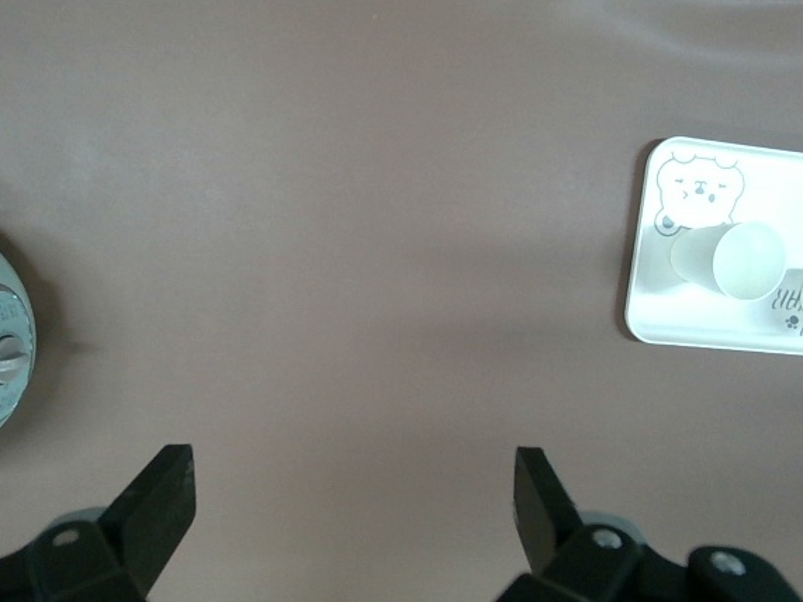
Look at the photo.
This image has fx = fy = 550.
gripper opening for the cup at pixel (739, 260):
67 millimetres
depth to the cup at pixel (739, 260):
507 millimetres
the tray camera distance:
585 millimetres
